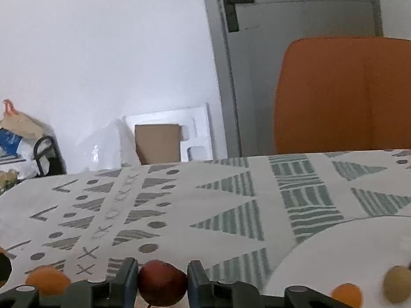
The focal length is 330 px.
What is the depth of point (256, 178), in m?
0.406
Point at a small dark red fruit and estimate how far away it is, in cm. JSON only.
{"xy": [162, 282], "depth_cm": 11.6}
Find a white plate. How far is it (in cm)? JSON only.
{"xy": [352, 244], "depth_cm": 22.4}
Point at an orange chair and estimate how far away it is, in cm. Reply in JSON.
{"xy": [368, 95], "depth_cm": 60.6}
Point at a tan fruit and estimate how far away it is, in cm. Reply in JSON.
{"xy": [398, 282], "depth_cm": 18.4}
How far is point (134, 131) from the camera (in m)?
1.735
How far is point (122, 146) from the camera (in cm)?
164.5
